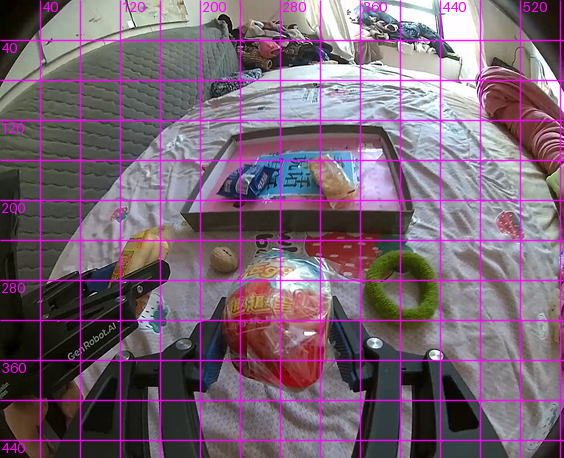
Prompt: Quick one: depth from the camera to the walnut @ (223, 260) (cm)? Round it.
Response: 24

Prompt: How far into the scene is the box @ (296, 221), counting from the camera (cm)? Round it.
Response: 26

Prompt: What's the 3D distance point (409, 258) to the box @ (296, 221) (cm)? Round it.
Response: 14

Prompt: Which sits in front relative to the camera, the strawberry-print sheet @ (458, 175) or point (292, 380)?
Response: point (292, 380)

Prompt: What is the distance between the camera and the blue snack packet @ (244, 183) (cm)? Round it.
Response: 30

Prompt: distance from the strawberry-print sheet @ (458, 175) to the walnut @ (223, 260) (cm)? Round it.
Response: 39

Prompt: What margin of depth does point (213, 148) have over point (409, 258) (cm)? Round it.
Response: 27

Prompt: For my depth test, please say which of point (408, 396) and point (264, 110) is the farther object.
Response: point (264, 110)

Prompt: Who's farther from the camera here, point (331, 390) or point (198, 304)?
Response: point (198, 304)

